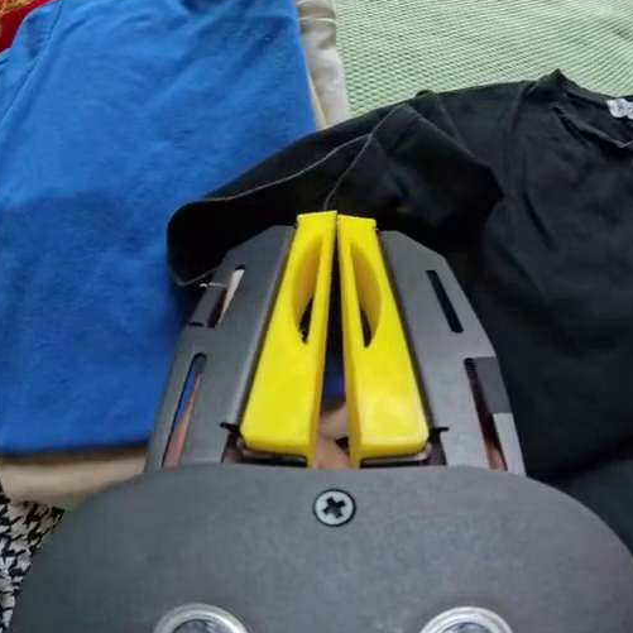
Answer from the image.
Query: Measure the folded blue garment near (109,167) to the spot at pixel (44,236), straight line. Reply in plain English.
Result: Approximately 4.8 cm.
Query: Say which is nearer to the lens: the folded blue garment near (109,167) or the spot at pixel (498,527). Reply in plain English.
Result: The spot at pixel (498,527) is in front.
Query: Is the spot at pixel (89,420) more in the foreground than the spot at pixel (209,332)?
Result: Nope.
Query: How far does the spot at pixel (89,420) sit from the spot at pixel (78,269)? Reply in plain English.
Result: About 7.1 cm.
